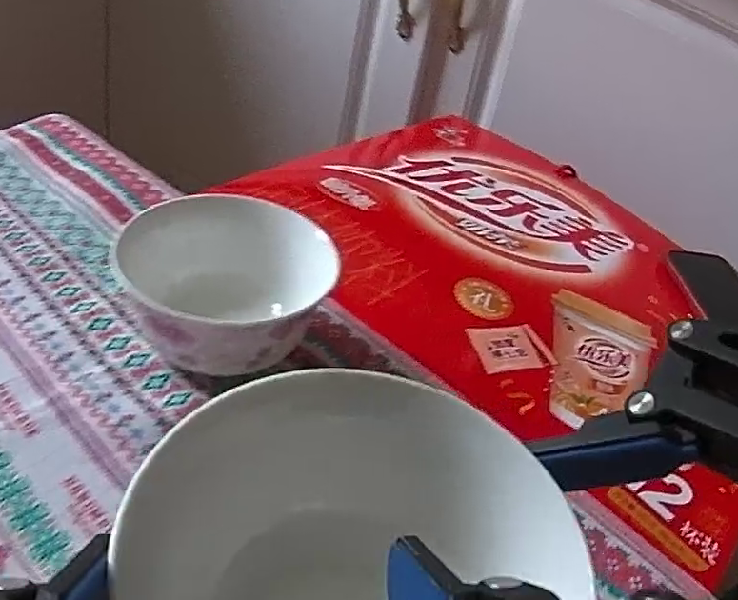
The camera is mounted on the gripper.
Camera distance of the small pink-patterned bowl at (227, 281)? (in millimeters) No need to be exact.
382
which one closer to camera, the surface at (619, 450) or the red box at (508, 276)?
surface at (619, 450)
Need to know if the plain white bowl at (355, 562) is further from the camera than the surface at (626, 64). Reply YES or NO.
NO
